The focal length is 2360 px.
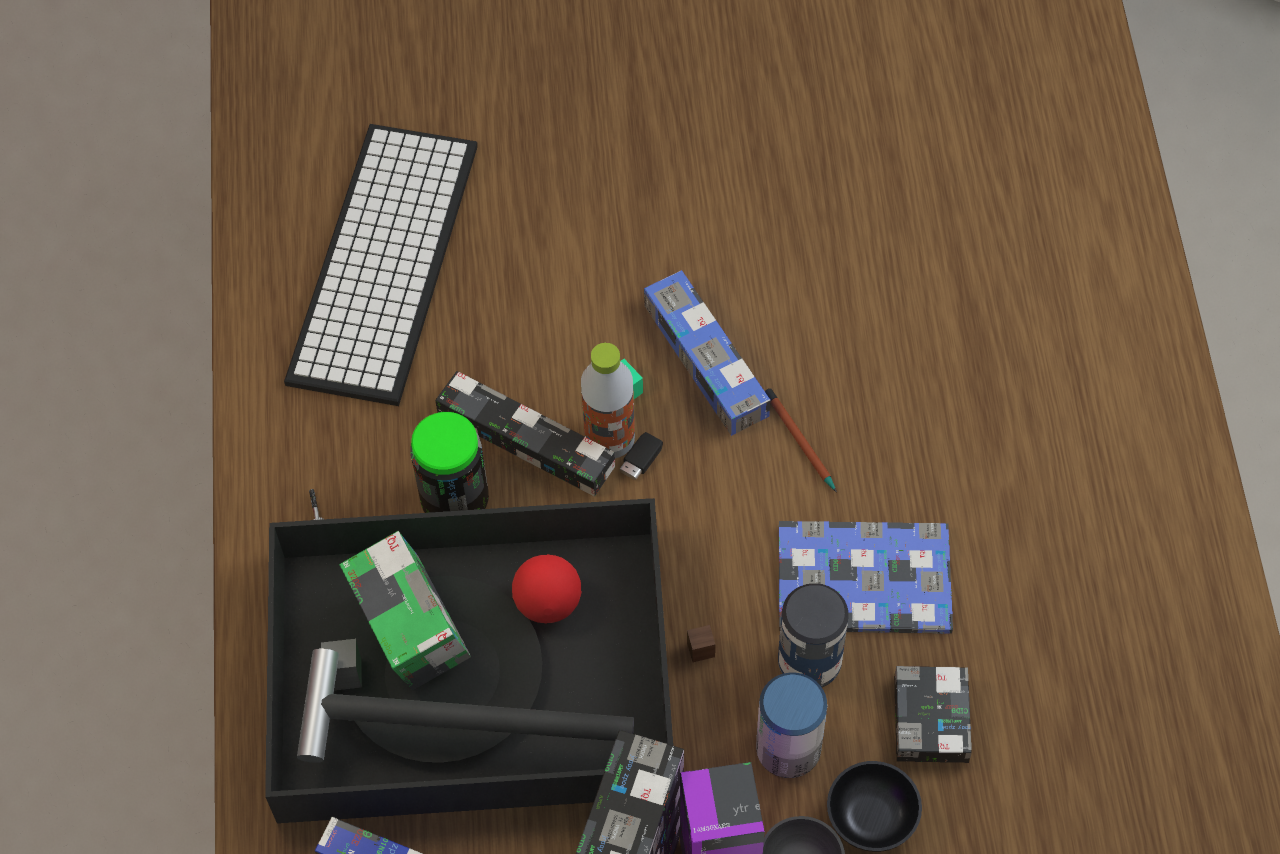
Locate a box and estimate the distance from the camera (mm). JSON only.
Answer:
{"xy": [720, 811], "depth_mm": 2159}

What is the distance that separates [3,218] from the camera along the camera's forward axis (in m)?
3.77

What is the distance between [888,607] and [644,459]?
309 mm

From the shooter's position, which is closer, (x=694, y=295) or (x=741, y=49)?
(x=694, y=295)

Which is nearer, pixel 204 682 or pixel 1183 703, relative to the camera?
pixel 1183 703

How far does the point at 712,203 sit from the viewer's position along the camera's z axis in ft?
8.94

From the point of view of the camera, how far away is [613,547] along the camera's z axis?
2.50 meters

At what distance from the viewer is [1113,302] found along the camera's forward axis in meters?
2.65

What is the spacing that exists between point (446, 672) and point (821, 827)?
41.8cm

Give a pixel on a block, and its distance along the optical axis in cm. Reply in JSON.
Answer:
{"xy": [346, 663], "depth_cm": 238.4}

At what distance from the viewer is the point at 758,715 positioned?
2.31 m

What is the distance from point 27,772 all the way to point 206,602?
1.135ft

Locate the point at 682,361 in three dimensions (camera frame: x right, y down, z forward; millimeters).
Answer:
(47, -73, 2615)

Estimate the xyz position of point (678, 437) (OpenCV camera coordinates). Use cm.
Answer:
(4.2, 1.1, 257.3)

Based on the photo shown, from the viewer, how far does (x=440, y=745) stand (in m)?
2.39

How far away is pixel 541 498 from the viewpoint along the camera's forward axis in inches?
99.96

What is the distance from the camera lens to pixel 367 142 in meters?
2.76

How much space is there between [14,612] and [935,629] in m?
1.56

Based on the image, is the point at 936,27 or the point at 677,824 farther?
the point at 936,27
